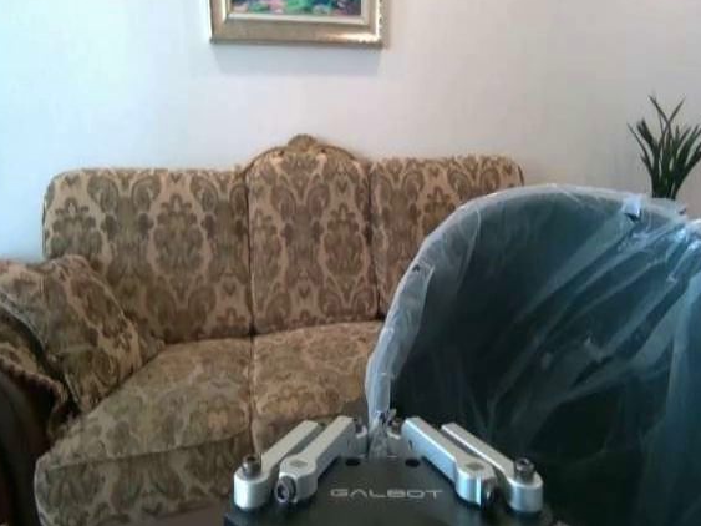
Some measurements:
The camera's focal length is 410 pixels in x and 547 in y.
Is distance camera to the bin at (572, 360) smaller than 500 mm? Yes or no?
Yes
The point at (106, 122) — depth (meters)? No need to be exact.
1.80 m
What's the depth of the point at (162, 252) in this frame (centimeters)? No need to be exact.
160 cm
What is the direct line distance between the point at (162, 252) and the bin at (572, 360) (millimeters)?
1610 mm
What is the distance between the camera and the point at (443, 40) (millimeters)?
2110 mm
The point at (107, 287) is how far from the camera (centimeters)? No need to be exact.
145 cm
